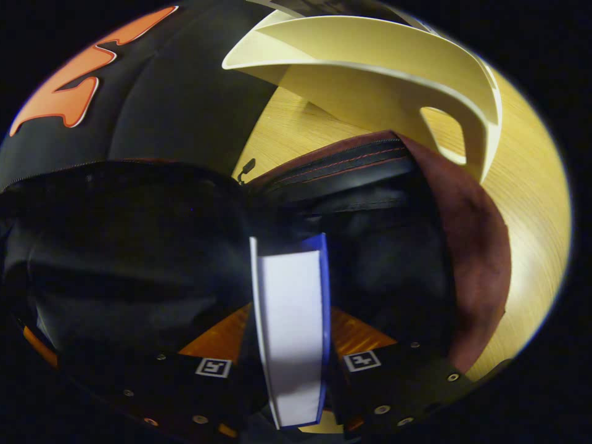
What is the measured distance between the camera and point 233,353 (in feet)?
0.228

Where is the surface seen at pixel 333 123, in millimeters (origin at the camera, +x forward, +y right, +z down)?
(264, 61, -170)

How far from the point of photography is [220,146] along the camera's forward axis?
0.397 m

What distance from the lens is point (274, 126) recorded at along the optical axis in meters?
0.369

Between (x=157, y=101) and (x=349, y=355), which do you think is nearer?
(x=349, y=355)

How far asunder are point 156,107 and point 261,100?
0.782 ft

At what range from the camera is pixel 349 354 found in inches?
2.61

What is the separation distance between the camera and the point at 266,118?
0.396 metres

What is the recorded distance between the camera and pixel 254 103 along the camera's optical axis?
1.222ft

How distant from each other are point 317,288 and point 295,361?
4.6cm

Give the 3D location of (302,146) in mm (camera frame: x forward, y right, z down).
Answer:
(305, 13, -140)

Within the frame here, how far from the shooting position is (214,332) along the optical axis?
0.091 m

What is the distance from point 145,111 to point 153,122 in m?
0.033

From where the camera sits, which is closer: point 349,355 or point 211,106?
point 349,355

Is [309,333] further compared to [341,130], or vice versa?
[341,130]

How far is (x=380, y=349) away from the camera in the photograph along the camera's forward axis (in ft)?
0.213

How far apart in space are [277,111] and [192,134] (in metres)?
0.188

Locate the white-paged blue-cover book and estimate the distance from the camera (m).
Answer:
(290, 327), 0.084 m

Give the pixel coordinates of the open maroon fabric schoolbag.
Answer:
(470, 246)
